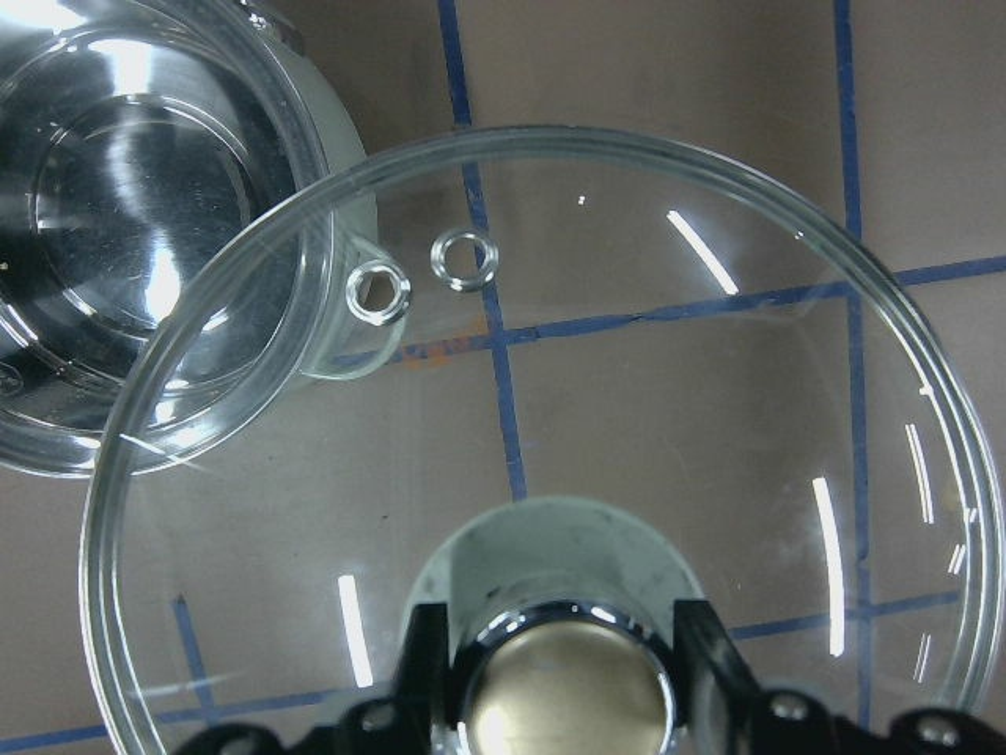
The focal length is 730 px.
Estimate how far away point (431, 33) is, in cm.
43.4
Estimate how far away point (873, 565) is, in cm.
51.6
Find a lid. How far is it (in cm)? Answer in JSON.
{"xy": [616, 384], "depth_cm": 48.3}
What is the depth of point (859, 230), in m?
0.467
